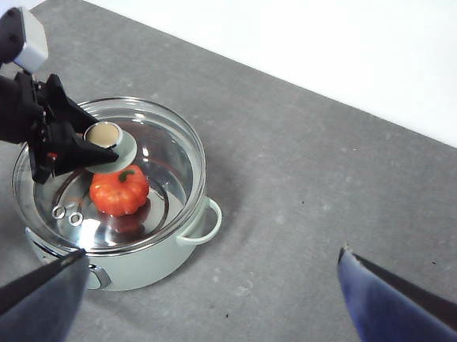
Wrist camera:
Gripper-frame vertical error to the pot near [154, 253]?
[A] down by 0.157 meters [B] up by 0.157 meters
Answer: A
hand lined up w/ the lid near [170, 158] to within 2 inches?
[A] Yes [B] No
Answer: B
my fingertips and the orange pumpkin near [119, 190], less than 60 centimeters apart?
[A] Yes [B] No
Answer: A
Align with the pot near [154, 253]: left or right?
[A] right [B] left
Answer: B
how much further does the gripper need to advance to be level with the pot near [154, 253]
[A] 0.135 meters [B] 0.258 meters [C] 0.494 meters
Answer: B
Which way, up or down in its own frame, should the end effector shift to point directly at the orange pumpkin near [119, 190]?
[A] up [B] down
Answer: B
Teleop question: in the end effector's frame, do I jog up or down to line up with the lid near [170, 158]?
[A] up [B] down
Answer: B
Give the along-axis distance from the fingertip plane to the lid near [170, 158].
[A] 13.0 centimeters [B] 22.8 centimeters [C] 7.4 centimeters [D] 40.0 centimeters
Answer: D
